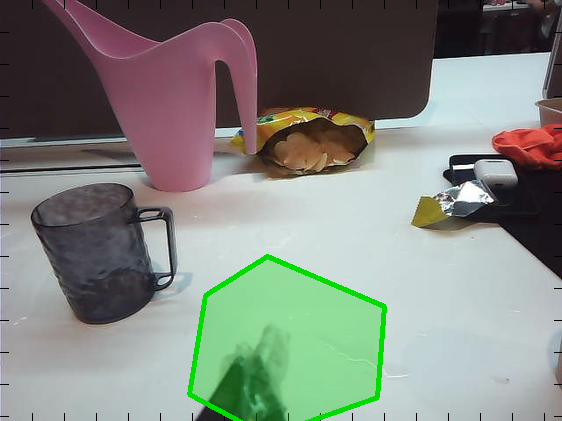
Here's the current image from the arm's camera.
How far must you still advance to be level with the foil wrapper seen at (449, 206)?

308 millimeters

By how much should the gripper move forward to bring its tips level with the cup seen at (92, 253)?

178 millimeters

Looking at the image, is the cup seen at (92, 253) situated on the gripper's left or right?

left

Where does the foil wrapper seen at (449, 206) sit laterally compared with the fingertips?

right 177 millimeters

